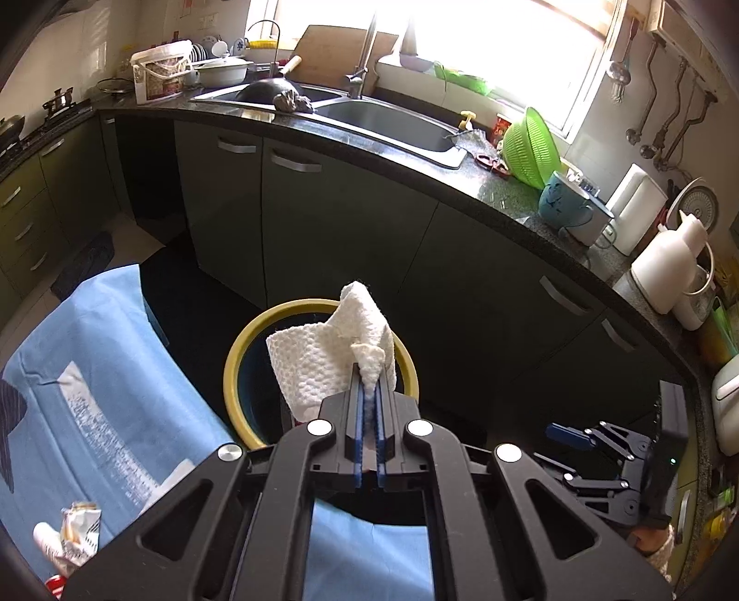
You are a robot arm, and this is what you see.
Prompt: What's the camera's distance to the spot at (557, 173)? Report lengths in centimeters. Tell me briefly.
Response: The depth at the spot at (557, 173) is 39.9 cm.

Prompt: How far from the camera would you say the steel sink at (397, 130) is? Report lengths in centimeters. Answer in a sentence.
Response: From where the picture was taken, the steel sink at (397, 130) is about 76.0 cm away.

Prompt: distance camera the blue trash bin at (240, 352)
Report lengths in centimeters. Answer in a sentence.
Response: The blue trash bin at (240, 352) lies at roughly 31.7 cm from the camera.

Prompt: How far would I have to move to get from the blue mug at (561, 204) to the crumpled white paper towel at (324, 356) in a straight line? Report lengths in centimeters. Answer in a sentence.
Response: The vector from the blue mug at (561, 204) to the crumpled white paper towel at (324, 356) has a length of 49.4 cm.

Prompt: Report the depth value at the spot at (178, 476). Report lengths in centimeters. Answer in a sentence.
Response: The z-distance from the camera to the spot at (178, 476) is 17.5 cm.

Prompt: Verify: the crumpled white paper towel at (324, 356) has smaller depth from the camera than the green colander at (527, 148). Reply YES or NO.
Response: YES

